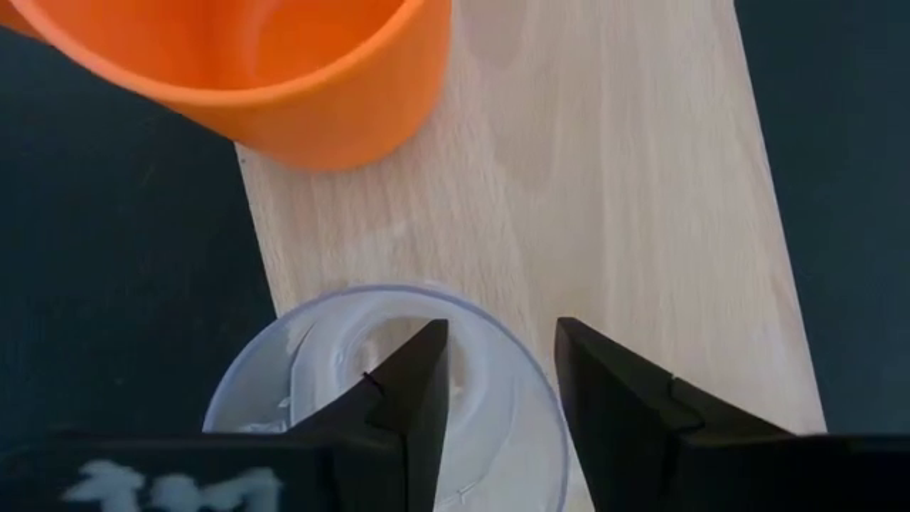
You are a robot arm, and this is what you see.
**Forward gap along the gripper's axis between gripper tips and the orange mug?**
Something like 82 mm.

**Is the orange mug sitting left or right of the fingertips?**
Going by the photo, left.

